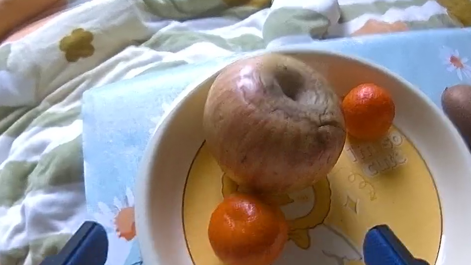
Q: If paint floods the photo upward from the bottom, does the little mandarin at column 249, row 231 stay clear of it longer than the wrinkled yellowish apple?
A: no
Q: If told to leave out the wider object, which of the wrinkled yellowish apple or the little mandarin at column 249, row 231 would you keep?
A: the little mandarin
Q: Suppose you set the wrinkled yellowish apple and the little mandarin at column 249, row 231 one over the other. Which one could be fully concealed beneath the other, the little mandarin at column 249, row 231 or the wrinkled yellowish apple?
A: the little mandarin
